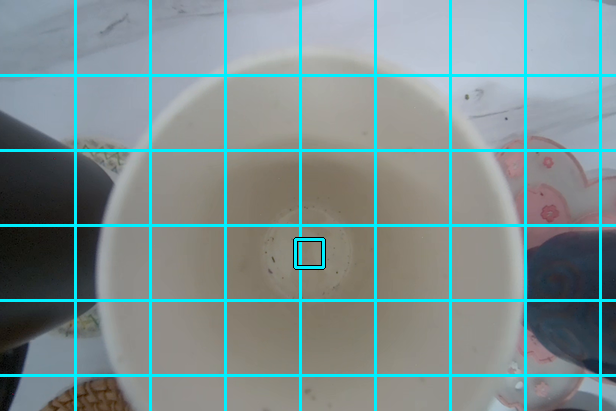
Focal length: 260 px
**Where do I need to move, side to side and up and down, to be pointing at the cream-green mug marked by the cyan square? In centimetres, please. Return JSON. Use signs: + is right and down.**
{"right_cm": -0.1, "down_cm": -0.9}

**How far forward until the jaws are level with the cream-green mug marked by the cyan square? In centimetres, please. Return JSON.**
{"result_cm": 5.9}

